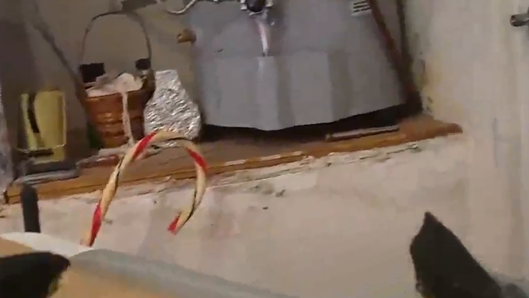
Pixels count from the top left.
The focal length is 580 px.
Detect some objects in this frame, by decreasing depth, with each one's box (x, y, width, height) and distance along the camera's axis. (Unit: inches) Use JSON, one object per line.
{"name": "silver foil object", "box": [143, 70, 60, 70], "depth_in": 64.1}
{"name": "brown wicker basket", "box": [79, 11, 76, 137], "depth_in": 62.5}

